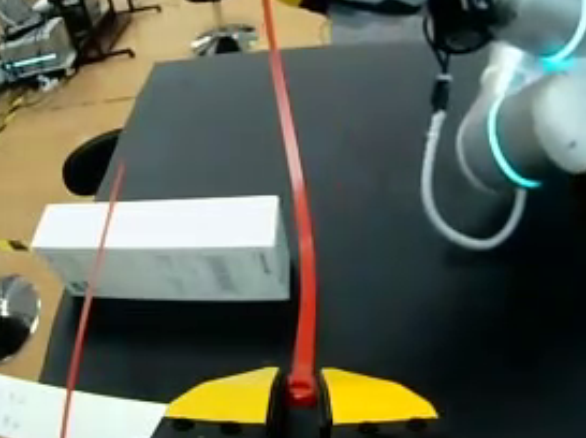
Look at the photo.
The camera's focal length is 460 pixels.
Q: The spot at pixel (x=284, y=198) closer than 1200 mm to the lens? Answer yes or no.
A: yes
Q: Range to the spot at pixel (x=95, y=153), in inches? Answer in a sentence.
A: Along the camera's viewing axis, the spot at pixel (x=95, y=153) is 36.3 in out.
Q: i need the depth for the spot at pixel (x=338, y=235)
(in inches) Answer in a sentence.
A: From where the picture was taken, the spot at pixel (x=338, y=235) is about 21.9 in away.
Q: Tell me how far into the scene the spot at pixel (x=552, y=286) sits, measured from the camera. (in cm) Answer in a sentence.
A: From the viewpoint of this photo, the spot at pixel (x=552, y=286) is 47.0 cm away.
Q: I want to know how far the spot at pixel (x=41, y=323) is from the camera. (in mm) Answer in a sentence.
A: The camera sees the spot at pixel (x=41, y=323) at a depth of 1419 mm.
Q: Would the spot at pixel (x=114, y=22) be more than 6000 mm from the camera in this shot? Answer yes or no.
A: no
